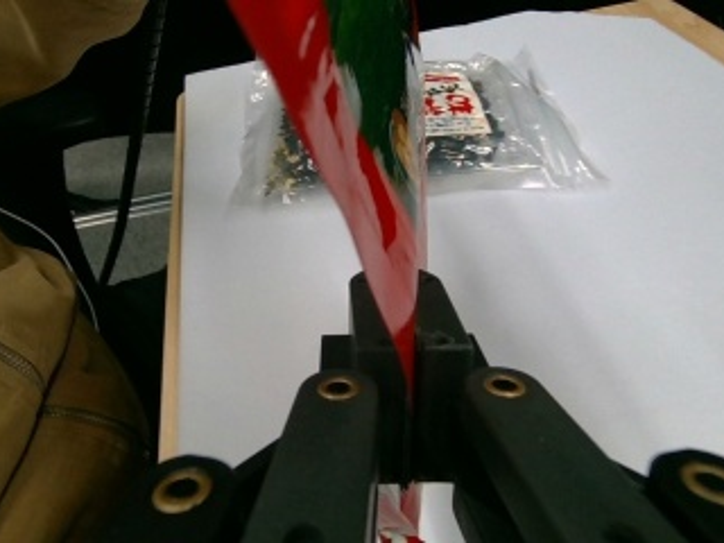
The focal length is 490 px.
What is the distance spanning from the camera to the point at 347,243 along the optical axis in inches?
13.79

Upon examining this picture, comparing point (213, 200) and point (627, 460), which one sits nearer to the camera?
point (627, 460)

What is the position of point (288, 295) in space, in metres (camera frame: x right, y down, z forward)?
(-0.049, 0.016, 0.324)

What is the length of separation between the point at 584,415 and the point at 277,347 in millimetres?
175

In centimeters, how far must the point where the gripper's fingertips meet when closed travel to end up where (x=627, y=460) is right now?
20.0

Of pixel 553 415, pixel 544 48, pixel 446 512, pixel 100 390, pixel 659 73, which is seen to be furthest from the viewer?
pixel 544 48

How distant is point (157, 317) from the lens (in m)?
0.432

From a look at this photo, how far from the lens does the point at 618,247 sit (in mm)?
330

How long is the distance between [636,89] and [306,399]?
493 millimetres

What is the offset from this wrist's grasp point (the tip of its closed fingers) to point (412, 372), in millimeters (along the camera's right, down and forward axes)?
(2, 10, -31)

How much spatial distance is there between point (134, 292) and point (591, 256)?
38.9 centimetres

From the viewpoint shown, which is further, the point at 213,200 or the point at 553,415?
the point at 213,200

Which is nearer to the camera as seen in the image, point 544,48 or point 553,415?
point 553,415

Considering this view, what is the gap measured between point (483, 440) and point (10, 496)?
0.255 meters

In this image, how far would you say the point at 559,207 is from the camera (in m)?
0.358

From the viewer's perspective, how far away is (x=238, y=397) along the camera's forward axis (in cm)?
27.9

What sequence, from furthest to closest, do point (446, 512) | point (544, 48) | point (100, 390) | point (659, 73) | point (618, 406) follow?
point (544, 48) → point (659, 73) → point (100, 390) → point (618, 406) → point (446, 512)

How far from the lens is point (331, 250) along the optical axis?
1.139 ft

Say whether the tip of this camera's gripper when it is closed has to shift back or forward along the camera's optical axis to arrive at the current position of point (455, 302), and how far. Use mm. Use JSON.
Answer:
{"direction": "forward", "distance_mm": 199}

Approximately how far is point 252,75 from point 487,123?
232 mm

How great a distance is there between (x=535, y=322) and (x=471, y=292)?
42 millimetres

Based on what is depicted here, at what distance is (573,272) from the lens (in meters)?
0.319

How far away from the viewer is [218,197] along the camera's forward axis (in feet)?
1.286

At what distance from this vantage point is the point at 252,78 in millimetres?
475

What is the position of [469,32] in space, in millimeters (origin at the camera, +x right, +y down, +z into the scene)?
(118, -264, 544)

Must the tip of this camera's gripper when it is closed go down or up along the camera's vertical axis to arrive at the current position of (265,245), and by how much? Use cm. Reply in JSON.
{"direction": "up", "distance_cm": 2.5}

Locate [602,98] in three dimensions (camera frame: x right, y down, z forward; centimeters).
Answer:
(21.5, -15.5, 44.4)
